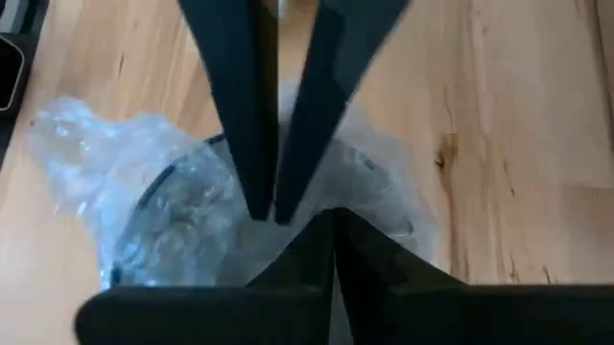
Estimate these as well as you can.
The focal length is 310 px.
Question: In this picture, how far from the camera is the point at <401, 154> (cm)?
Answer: ~20.2cm.

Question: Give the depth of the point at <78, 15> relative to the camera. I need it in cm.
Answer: ~21.4cm.

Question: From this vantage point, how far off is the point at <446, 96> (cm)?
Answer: ~21.5cm.

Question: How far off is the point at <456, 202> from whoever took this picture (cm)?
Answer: ~19.5cm.

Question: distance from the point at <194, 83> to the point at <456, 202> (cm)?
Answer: ~18.7cm.

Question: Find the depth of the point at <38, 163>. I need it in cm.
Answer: ~18.8cm.

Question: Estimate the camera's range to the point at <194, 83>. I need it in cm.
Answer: ~20.8cm.

